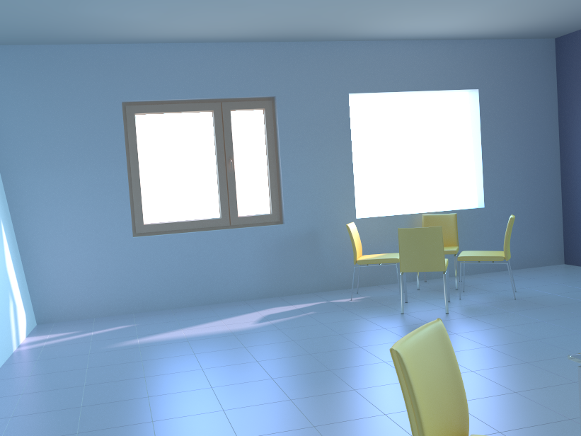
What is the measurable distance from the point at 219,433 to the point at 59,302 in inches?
131

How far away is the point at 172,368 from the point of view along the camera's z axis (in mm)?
3951

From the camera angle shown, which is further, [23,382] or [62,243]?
[62,243]

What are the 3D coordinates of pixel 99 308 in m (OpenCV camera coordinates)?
(-1.77, 0.84, 5.76)

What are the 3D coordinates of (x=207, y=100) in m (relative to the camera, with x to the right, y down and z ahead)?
(-0.80, -1.13, 6.04)

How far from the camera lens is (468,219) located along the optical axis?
22.2ft

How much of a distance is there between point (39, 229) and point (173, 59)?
6.52 ft

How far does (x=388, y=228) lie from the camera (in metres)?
6.53

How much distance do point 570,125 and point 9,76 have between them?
568cm

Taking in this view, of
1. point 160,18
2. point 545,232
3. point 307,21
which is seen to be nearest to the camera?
point 160,18

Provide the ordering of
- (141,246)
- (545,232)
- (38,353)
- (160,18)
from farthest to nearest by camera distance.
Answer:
(545,232) → (141,246) → (160,18) → (38,353)

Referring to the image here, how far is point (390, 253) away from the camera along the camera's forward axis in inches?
258

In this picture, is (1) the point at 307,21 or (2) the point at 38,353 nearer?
(2) the point at 38,353

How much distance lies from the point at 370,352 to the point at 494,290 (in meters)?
2.27

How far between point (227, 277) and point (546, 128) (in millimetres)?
3885

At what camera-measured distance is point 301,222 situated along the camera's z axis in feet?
20.6

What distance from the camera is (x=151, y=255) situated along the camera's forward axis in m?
5.87

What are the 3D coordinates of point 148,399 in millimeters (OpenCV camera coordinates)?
(-773, 986, 3382)

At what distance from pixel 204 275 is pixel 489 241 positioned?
10.2 feet

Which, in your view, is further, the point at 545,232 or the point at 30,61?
the point at 545,232

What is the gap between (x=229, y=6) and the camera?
4822 mm

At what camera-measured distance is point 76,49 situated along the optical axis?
563 centimetres

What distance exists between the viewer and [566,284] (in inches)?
232
